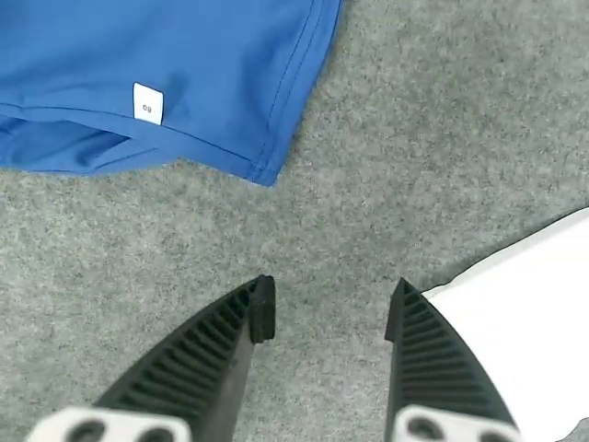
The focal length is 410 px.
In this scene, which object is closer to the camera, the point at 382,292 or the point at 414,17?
the point at 414,17

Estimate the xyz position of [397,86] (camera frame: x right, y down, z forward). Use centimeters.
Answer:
(5.7, -8.2, 25.3)

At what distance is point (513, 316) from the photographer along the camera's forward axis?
0.876 feet

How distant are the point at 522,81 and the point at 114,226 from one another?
0.875 ft

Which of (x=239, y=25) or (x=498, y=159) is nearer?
(x=239, y=25)

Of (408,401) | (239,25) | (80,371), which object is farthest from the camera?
(80,371)

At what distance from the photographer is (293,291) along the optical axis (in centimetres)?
27.0

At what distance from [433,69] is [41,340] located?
0.291 m

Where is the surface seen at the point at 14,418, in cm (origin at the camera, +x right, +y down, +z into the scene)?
(-18.3, 12.5, 26.0)

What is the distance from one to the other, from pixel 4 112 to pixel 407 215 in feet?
0.773

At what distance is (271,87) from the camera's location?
0.237 m

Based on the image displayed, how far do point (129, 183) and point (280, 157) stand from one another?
0.090m

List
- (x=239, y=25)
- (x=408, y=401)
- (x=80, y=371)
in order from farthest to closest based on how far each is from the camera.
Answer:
(x=80, y=371) → (x=239, y=25) → (x=408, y=401)

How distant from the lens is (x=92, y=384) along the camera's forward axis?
263mm

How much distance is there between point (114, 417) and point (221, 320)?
4.0 centimetres

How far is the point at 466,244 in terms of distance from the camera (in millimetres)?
280

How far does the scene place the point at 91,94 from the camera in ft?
0.719

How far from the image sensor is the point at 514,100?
0.265m

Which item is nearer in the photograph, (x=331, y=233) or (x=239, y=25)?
(x=239, y=25)

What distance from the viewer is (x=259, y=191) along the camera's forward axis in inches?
10.02

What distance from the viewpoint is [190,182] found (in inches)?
9.77

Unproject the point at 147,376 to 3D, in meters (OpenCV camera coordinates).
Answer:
(-0.033, 0.032, 0.087)

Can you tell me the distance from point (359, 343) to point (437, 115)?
0.158 m
